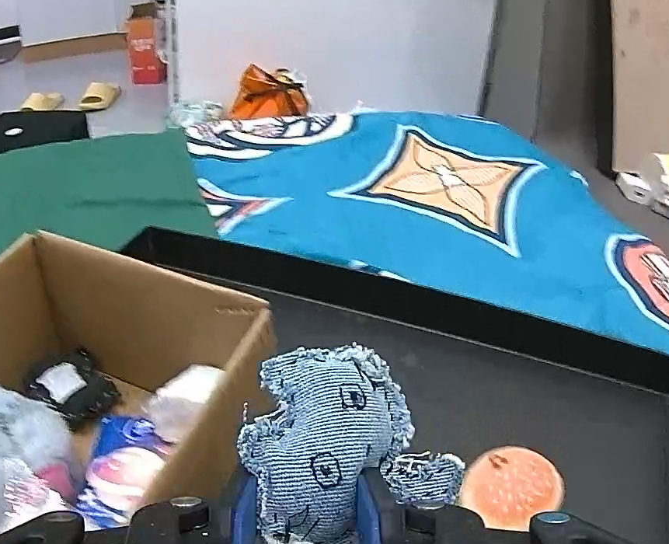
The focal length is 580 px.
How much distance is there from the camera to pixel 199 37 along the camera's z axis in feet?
4.887

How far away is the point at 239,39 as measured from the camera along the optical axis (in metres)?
1.503

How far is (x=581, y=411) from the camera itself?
1.086ft

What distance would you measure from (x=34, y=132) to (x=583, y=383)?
124.8 centimetres

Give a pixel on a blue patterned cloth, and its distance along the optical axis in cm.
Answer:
(450, 191), 55.7 cm

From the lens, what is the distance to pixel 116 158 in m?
0.591

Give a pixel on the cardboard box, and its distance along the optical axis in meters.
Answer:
(139, 300), 0.282 meters

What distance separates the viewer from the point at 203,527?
0.093 meters

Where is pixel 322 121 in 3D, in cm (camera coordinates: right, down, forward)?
(-1.4, -17.7, 66.6)

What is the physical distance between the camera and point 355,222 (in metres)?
0.506

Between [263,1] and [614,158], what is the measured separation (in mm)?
1100

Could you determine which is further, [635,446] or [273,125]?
[273,125]

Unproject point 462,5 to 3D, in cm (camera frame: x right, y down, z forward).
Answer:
(37.1, -77.6, 152.9)

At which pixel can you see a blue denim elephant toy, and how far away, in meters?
[325,440], 0.127 meters

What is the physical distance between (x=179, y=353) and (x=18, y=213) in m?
0.328

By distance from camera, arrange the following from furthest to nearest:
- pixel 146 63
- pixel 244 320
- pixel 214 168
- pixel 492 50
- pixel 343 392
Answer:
pixel 146 63 > pixel 492 50 > pixel 214 168 > pixel 244 320 > pixel 343 392

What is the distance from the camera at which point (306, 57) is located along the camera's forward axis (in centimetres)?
155.7

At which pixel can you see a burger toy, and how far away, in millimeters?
[520, 486], 257 millimeters

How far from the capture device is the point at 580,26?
683 millimetres

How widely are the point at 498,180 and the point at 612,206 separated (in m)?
0.180

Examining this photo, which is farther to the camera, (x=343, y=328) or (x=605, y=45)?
(x=605, y=45)

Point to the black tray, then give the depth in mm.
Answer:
[566,385], 346 mm
